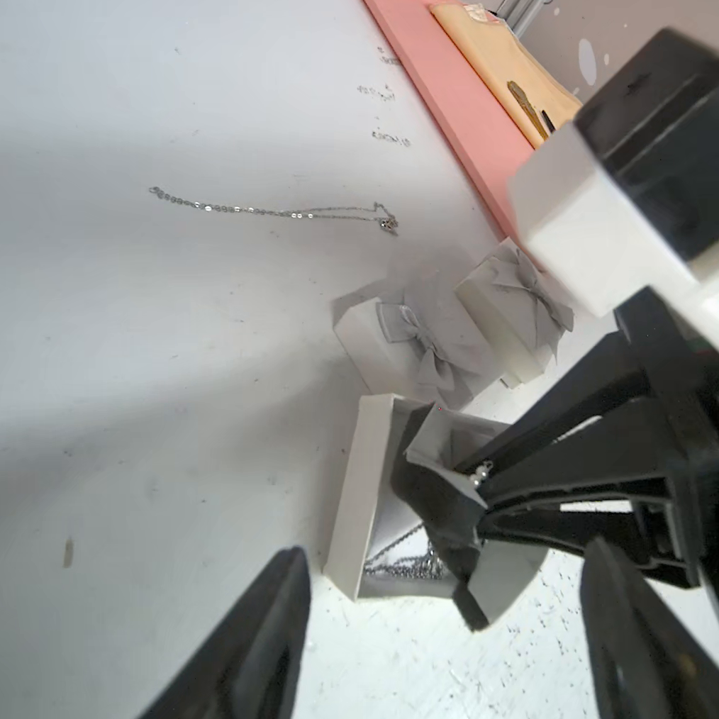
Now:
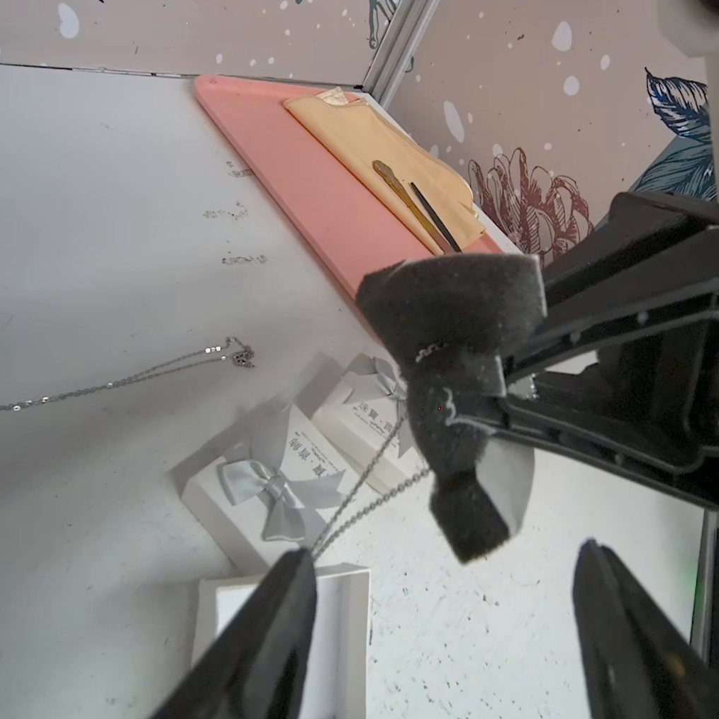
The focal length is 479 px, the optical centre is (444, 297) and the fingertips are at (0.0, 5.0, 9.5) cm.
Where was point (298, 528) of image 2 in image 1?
[446, 379]
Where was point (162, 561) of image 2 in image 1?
[317, 378]
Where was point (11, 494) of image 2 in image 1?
[197, 279]
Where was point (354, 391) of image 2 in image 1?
[496, 273]
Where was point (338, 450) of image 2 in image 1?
[478, 326]
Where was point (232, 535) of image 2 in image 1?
[384, 369]
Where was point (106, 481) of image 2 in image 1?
[274, 293]
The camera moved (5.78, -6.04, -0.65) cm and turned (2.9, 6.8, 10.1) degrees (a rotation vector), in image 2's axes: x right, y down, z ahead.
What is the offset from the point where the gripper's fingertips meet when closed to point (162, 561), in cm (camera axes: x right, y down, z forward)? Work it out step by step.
In image 1: (317, 378)
Lens distortion: small, but non-square pixels can throw off triangulation
Estimated depth ≈ 24.2 cm
Right of the camera ≈ -14.3 cm
Down from the camera ≈ 12.5 cm
Offset = (right, down, depth) − fingertips = (-14.3, 12.5, 24.2) − (0.0, 5.0, 9.5) = (-14.3, 7.5, 14.7) cm
Is that point where the fingertips would close? no
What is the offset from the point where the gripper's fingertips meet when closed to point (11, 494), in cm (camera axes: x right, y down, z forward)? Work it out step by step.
In image 1: (197, 279)
Lens distortion: small, but non-square pixels can throw off triangulation
Estimated depth ≈ 22.6 cm
Right of the camera ≈ -20.5 cm
Down from the camera ≈ 8.8 cm
Offset = (right, down, depth) − fingertips = (-20.5, 8.8, 22.6) − (0.0, 5.0, 9.5) = (-20.5, 3.8, 13.1) cm
Is that point where the fingertips would close? no
